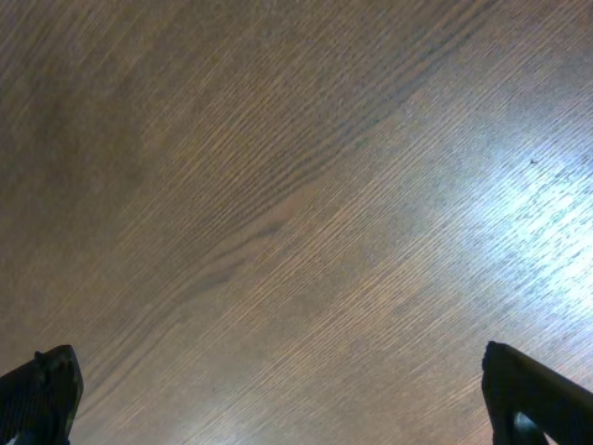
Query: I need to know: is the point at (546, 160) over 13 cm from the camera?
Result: yes
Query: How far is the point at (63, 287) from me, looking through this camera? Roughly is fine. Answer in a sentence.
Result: The range from the camera to the point at (63, 287) is 27 cm.
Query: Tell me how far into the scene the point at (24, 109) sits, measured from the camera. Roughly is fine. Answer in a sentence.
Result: Seen from the camera, the point at (24, 109) lies at a depth of 24 cm.
